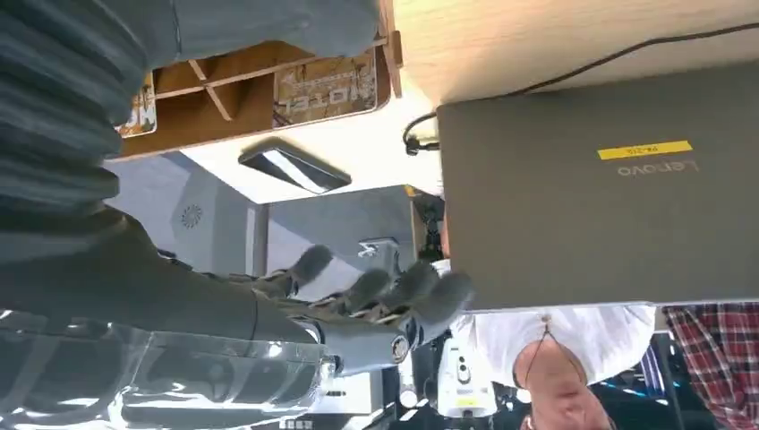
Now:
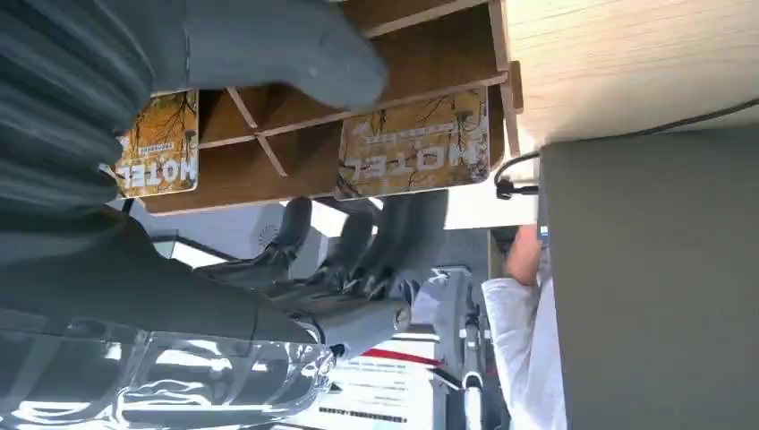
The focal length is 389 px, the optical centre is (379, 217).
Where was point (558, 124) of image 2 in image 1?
[447, 88]
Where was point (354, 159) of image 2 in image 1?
[285, 100]
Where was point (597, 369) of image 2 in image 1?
[473, 262]
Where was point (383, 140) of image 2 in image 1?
[305, 85]
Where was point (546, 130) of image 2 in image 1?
[439, 92]
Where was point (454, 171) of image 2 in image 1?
[354, 103]
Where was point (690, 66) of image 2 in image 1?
[536, 41]
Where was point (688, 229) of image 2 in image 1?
[538, 163]
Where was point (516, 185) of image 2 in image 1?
[422, 143]
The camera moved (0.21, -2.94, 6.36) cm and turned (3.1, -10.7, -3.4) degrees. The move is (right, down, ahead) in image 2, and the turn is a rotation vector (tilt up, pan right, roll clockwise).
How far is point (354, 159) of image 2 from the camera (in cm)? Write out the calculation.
Same point in image 1: (285, 100)
Lens distortion: small
With the camera's turn undone = (285, 100) rotated by (-3.1, 10.7, 3.4) degrees = (366, 122)
Disparity in y = 122 - 159 = -37 px
Pixels from centre = 122 - 217 = -95 px
Depth = (focal length * move down - pixels from centre * move ahead) / disparity = (389 * (-2.94) - (-95) * 6.36) / (-37) = (-1143.66 - (-604.2)) / (-37) = -539.46 / (-37) = 14.6 cm
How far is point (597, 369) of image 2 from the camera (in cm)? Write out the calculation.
Same point in image 1: (473, 262)
Lens distortion: small
With the camera's turn undone = (473, 262) rotated by (-3.1, 10.7, 3.4) degrees = (552, 295)
Disparity in y = 295 - 369 = -74 px
Pixels from centre = 295 - 217 = 78 px
Depth = (focal length * move down - pixels from centre * move ahead) / disparity = (389 * (-2.94) - 78 * 6.36) / (-74) = (-1143.66 - 496.08) / (-74) = -1639.74 / (-74) = 22.2 cm
